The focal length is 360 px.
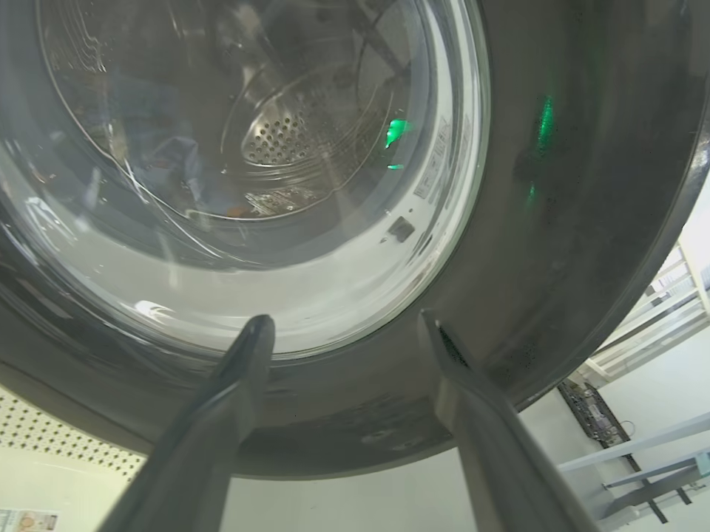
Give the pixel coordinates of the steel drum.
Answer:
[269,137]

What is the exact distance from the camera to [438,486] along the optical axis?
0.830 m

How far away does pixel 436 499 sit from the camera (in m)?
0.797

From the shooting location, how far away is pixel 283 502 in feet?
1.840

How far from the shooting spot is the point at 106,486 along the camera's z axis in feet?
1.370

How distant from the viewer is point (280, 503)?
556mm

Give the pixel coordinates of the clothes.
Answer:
(180, 159)

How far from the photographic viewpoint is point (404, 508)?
713mm

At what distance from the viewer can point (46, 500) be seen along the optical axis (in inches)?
14.83

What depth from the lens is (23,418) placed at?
356mm
